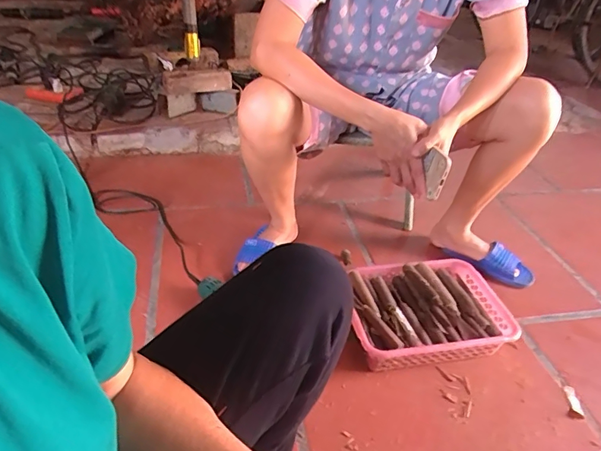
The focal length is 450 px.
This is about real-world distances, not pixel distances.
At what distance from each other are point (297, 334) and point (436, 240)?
83.7cm

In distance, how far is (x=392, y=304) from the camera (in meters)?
0.89

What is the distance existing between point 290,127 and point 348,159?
771 millimetres

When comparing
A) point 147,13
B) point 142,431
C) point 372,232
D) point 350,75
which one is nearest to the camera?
point 142,431

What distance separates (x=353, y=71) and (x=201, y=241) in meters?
0.54

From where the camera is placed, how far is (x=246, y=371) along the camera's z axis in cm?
40.4

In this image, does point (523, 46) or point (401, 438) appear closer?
point (401, 438)

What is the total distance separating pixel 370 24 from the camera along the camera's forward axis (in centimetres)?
87.2

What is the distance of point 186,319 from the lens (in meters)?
0.43

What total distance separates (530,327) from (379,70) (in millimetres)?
646

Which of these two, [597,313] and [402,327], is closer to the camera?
[402,327]

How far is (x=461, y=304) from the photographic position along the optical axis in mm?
915

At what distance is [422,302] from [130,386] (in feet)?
2.13

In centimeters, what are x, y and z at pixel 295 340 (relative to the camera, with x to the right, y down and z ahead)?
(-0.5, 10.4, 40.4)

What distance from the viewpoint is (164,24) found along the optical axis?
2.09 metres

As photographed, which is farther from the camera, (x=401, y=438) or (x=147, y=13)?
(x=147, y=13)

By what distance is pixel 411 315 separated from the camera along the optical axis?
0.89 m

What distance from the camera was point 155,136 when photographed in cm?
145.0

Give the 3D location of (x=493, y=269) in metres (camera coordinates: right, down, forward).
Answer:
(0.467, 0.106, 1.082)

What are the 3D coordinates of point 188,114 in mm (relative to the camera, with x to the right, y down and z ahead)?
(-380, -378, 1514)

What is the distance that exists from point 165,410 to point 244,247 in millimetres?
679

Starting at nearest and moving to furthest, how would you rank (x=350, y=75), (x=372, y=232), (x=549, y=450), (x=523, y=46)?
(x=549, y=450) < (x=523, y=46) < (x=350, y=75) < (x=372, y=232)

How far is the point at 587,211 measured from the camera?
4.481ft
